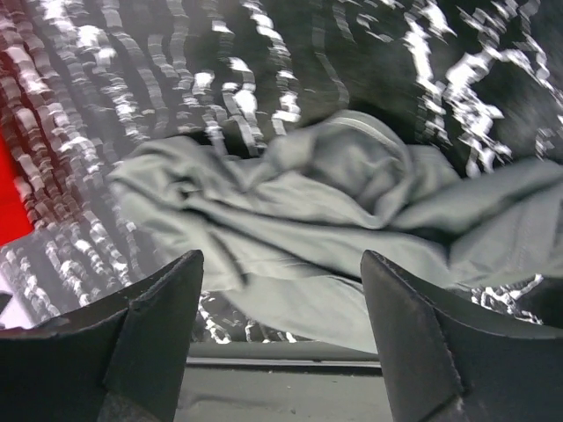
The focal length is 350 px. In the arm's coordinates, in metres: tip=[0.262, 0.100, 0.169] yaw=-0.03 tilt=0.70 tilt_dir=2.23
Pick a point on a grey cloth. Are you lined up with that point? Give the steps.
Grey cloth: at (282, 223)
Spot straight below the gripper: (362, 188)
Offset right in the picture ≈ -0.060 m
Offset up in the picture ≈ -0.034 m
Picture right, in the arm's axes = (cos(yaw), sin(yaw)) = (cos(-0.03), sin(-0.03)) = (1.000, -0.030)
Picture up, in the arm's axes = (-sin(yaw), cos(yaw)) = (0.030, 1.000)
Move = offset right * picture right + offset up * picture up = -0.060 * (1.000, -0.030) + (-0.034) * (0.030, 1.000) = (-0.061, -0.032) m
Target = tip + move = (0.262, 0.100) + (-0.061, -0.032) = (0.201, 0.068) m
Length of the move = sqrt((-0.061)^2 + (-0.032)^2) = 0.069 m
Lined up (within 0.02 m)? 0.069 >= 0.02, so no
